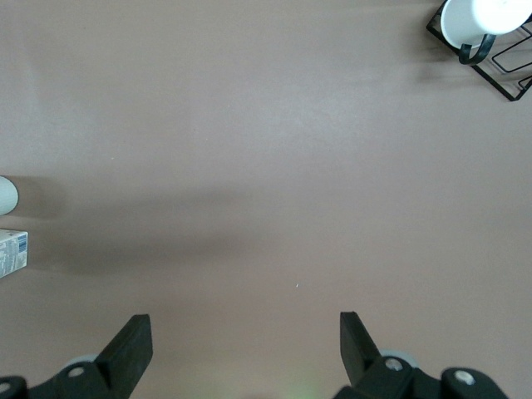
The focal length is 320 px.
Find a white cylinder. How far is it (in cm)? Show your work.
Position in the image: (8, 190)
Opposite edges: (9, 180), (9, 212)
Span in the image = 212 - 180 = 32 px
Real span ~ 5.9 cm
Depth = focal length * real span / span in the image = 320 * 5.9 / 32 = 59.0 cm
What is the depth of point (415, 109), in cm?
60.5
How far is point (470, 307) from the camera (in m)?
0.676
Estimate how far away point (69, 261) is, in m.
0.639
